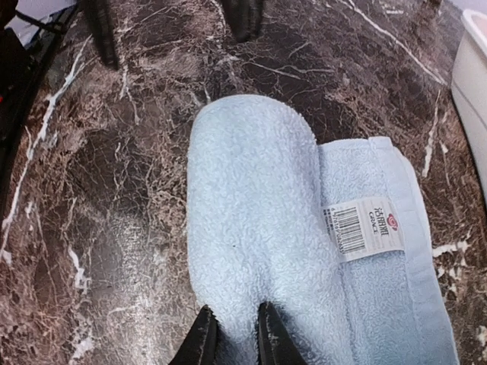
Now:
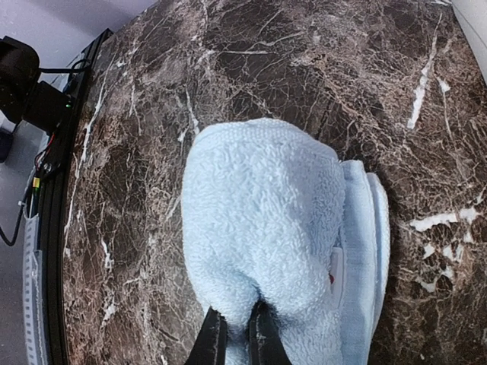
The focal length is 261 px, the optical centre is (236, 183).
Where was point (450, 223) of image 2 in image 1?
[452, 252]
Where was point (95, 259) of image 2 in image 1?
[57, 274]
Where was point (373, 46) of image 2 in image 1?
[393, 103]
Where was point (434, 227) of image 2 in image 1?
[443, 254]
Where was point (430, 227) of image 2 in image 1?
[440, 254]
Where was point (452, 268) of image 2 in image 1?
[455, 284]
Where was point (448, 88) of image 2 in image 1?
[446, 150]
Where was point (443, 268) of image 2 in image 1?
[450, 285]
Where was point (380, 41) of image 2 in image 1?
[398, 99]
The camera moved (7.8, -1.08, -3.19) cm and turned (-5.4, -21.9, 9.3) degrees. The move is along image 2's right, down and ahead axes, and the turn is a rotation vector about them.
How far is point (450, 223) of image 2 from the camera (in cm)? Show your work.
Match in image 1: (452, 252)
Lens distortion: too large to triangulate
Estimated depth ≈ 9.7 cm
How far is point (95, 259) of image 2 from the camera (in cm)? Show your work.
Match in image 1: (57, 274)
Lens distortion: too large to triangulate
Estimated depth ≈ 20.0 cm
